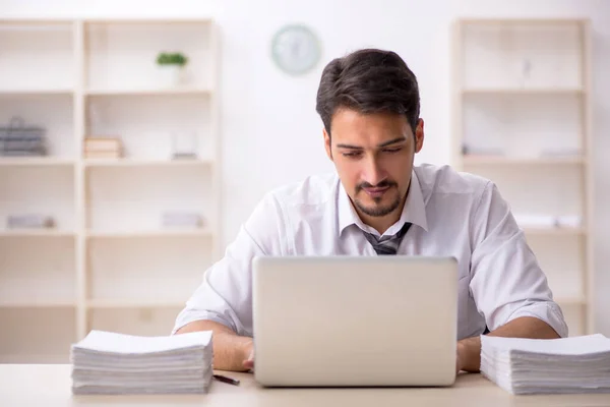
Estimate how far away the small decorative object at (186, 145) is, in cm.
463.3
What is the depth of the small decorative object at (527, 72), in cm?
460.9
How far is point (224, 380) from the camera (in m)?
1.401
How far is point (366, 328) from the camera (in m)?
1.243
